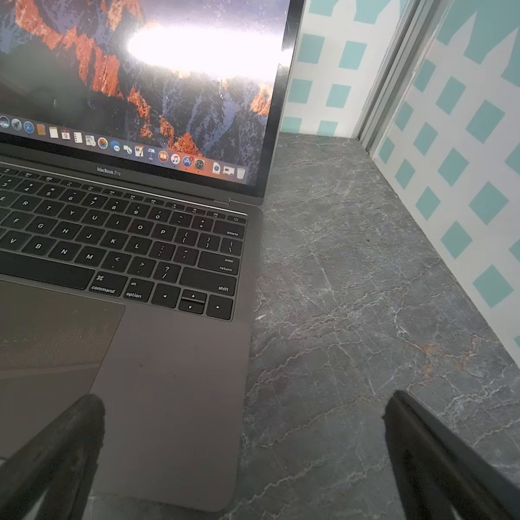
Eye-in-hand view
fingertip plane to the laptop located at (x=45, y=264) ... 4.8 in
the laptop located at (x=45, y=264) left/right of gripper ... left
